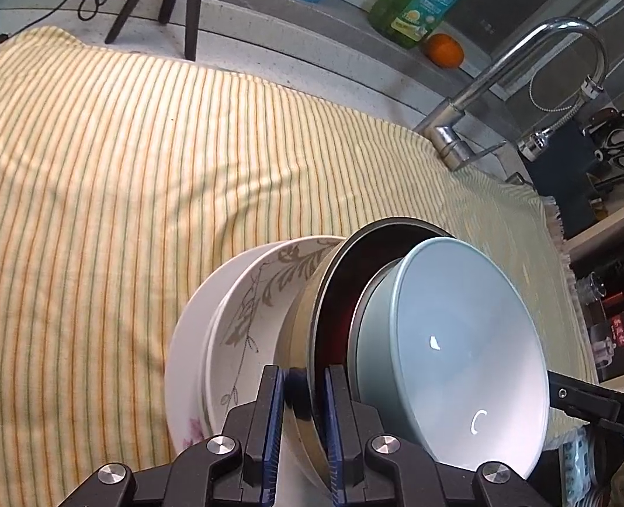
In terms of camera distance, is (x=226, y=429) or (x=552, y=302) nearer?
(x=226, y=429)

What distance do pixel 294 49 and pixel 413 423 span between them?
515 millimetres

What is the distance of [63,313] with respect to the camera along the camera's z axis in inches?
6.59

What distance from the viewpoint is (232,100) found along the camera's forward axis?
12.55 inches

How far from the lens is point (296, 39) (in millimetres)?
454

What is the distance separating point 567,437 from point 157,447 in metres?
0.544

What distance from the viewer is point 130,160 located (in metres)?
0.231

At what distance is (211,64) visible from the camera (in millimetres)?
385

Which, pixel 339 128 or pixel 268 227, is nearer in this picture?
pixel 268 227

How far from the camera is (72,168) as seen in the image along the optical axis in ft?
0.673

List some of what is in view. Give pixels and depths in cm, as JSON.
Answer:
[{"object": "pale blue bowl", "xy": [460, 351], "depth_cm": 14.0}, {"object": "yellow striped cloth", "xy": [80, 176], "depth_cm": 20.5}, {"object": "faucet", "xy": [495, 71], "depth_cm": 37.2}, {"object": "dark metal bowl", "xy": [334, 281], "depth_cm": 13.8}]

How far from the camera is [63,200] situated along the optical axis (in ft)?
0.633

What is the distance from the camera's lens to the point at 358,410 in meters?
0.092

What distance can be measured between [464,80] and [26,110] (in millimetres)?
711

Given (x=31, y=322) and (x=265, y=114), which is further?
(x=265, y=114)

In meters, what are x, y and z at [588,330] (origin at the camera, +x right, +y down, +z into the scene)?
(0.530, 0.135, 0.524)

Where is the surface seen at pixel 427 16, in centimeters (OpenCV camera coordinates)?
(17.8, -37.1, 44.9)

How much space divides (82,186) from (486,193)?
0.517 metres
